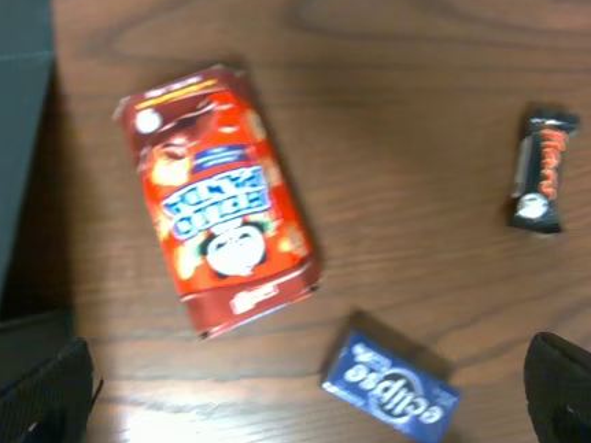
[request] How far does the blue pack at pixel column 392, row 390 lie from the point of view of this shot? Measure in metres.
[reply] roughly 0.26 m
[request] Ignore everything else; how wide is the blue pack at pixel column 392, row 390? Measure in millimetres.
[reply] roughly 37 mm
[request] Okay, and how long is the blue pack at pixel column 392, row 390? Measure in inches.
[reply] roughly 3 in
